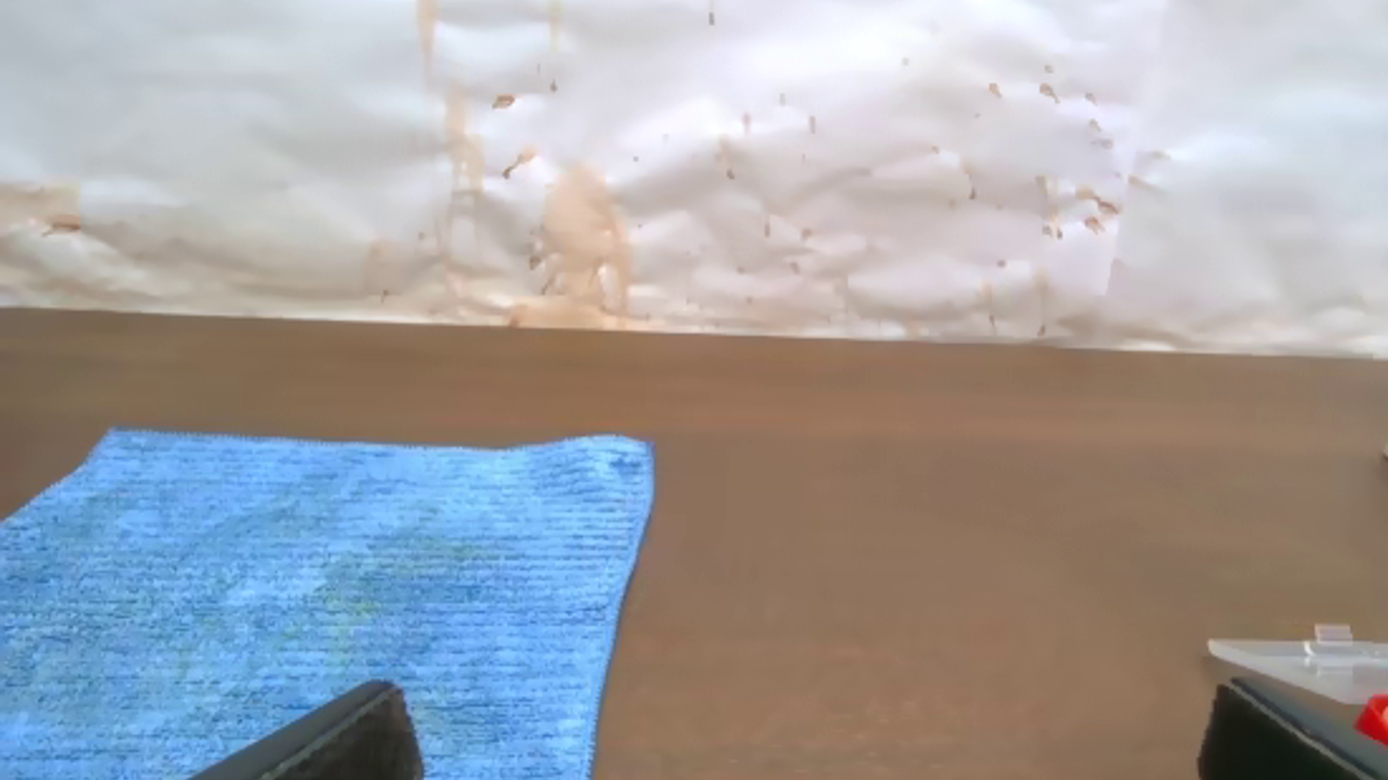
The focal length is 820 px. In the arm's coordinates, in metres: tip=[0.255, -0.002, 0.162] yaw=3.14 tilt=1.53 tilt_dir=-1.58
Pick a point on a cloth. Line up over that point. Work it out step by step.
Cloth: at (306, 632)
Spot straight below the gripper: below the picture
Gap right in the picture ≈ -0.196 m
Gap up in the picture ≈ 0.168 m
Picture right, in the arm's axes = (cos(yaw), sin(yaw)) = (cos(3.14), sin(3.14)) = (-1.000, 0.002)
Picture up, in the arm's axes = (-sin(yaw), cos(yaw)) = (-0.002, -1.000)
Move = gap right × picture right + gap up × picture up = -0.196 × (-1.000, 0.002) + 0.168 × (-0.002, -1.000) = (0.196, -0.168) m
Goal = tip + move = (0.255, -0.002) + (0.196, -0.168) = (0.451, -0.170) m
Length of the move = √(0.196² + (-0.168)²) = 0.258 m
Lined up before moving (within 0.02 m)? 0.258 ≥ 0.02, so no
